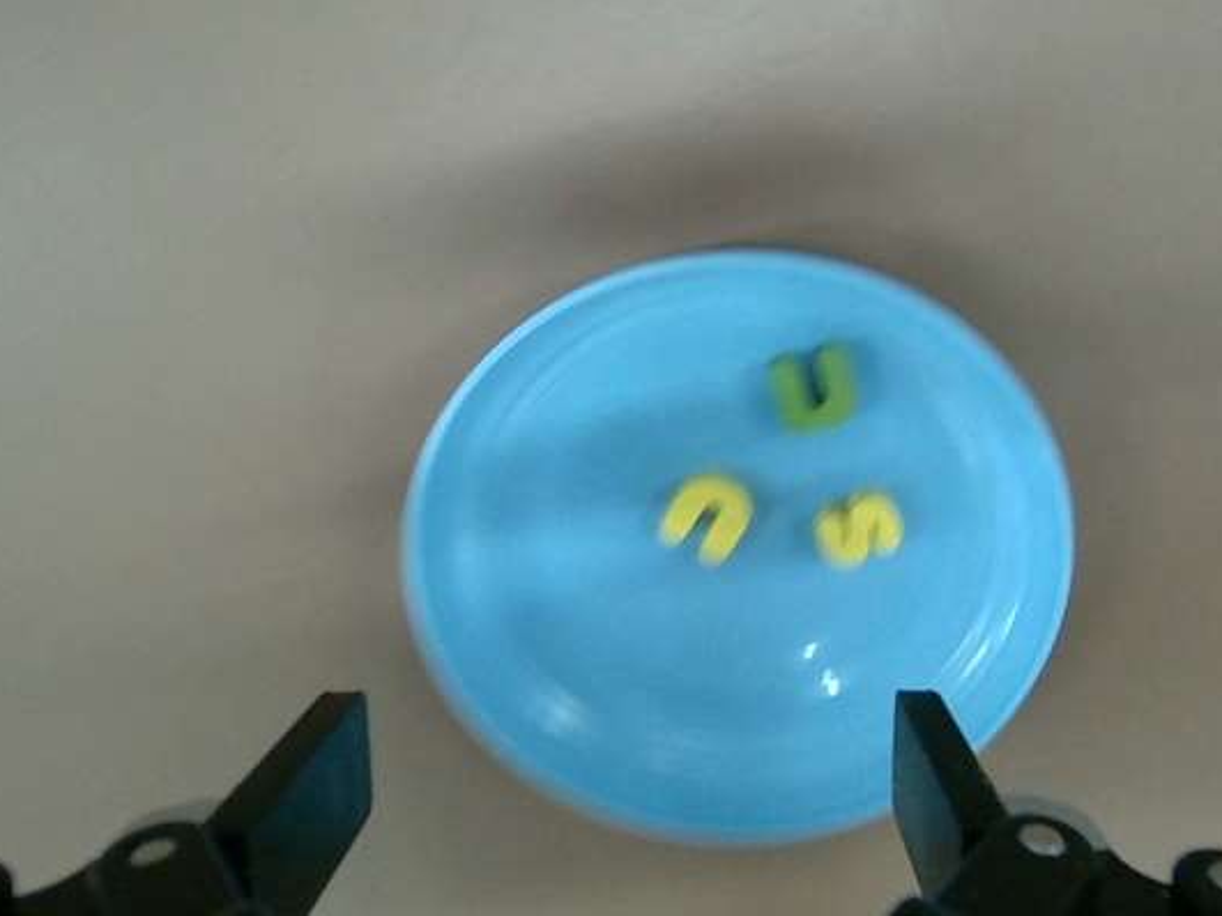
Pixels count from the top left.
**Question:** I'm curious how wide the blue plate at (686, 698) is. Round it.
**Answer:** ~20 cm

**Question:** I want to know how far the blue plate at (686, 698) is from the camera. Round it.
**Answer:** ~30 cm

